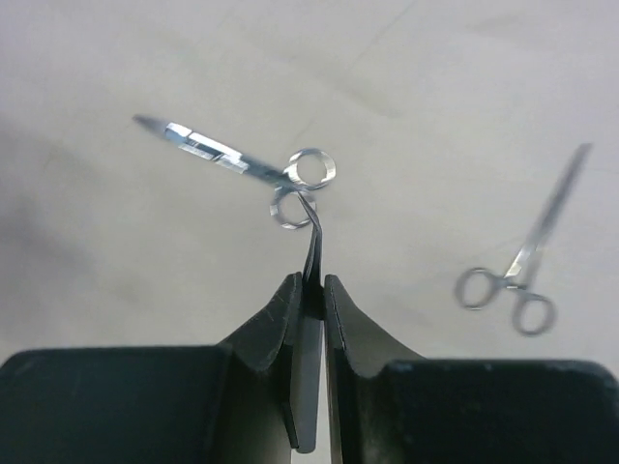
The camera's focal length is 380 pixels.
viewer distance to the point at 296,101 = 243 millimetres.
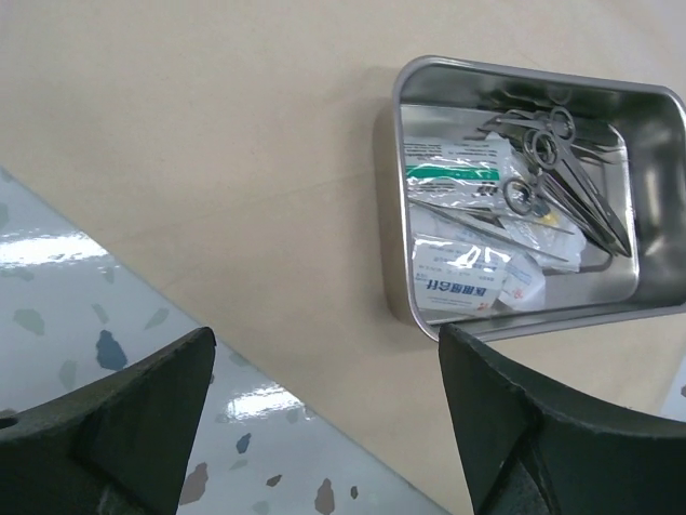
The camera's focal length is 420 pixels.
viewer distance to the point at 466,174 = 272 millimetres.
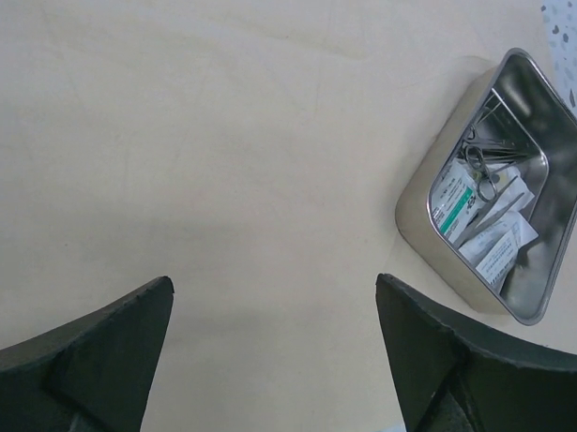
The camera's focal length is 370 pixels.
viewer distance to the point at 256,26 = 284 millimetres.
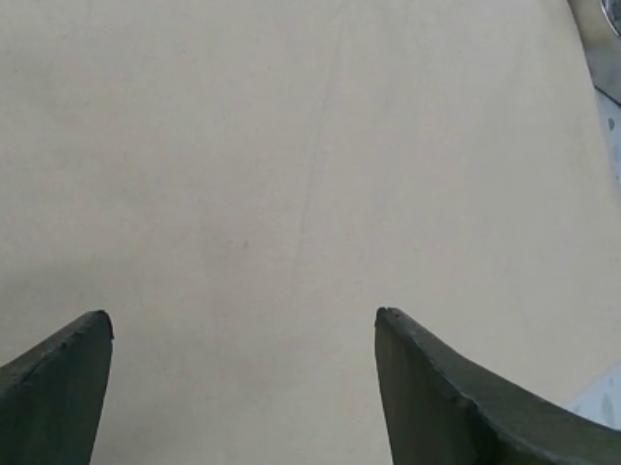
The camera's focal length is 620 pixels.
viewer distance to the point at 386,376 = 138 millimetres.
